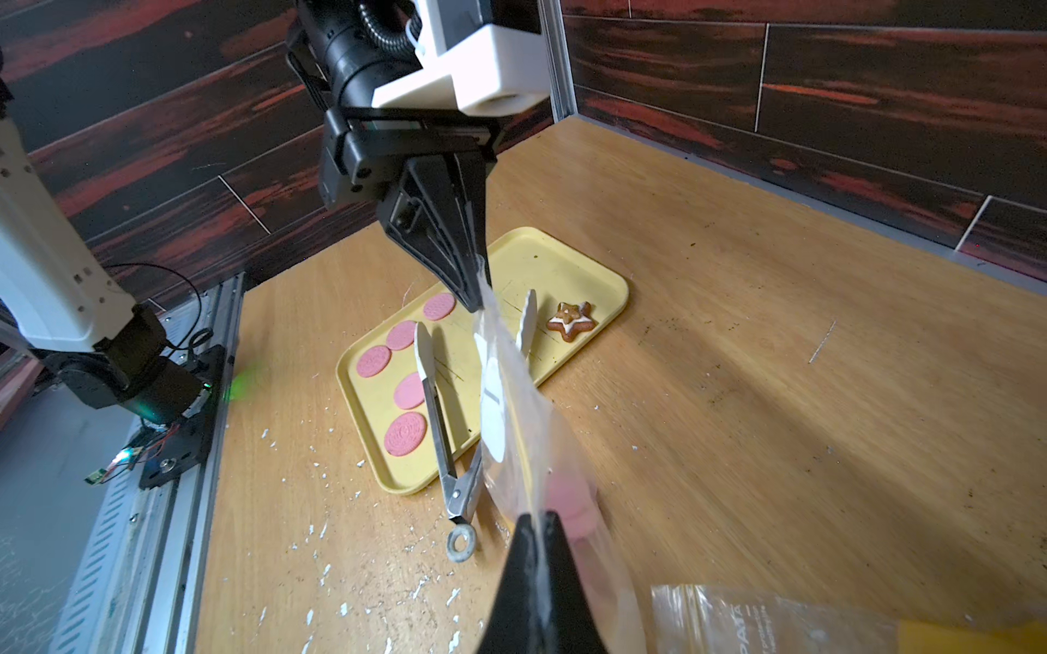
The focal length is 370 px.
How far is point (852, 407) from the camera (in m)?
0.269
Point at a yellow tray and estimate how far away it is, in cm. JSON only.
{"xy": [532, 262], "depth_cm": 48.2}
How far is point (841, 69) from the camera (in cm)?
35.2
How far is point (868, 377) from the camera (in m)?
0.279
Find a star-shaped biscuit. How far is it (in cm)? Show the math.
Position in the image: (572, 321)
Edges: (561, 335), (586, 302)
Size in pixels = √((586 − 561)² + (335 − 302)²) = 41 px
True size ≈ 4.6 cm
Depth = focal length × true size / size in pixels = 370 × 4.6 / 41 = 41.5 cm
